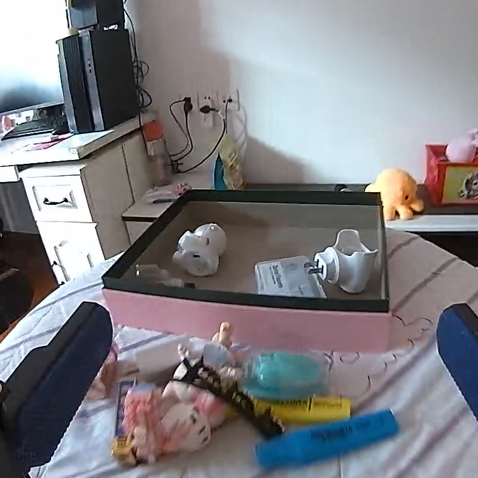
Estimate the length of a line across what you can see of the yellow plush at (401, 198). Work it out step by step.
Physical size ≈ 18.4 cm
Endpoints: (381, 171), (414, 216)
Apparent size = √((414 − 381)² + (216 − 171)²) = 56 px
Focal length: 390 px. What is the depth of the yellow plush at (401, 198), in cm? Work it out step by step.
Distance = focal length × physical size / apparent size = 390 × 18.4 / 56 = 128.1 cm
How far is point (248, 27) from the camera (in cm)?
139.9
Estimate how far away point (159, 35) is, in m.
1.470
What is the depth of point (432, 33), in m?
1.278
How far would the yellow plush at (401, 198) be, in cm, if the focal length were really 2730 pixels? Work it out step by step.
Distance = focal length × physical size / apparent size = 2730 × 18.4 / 56 = 897.0 cm
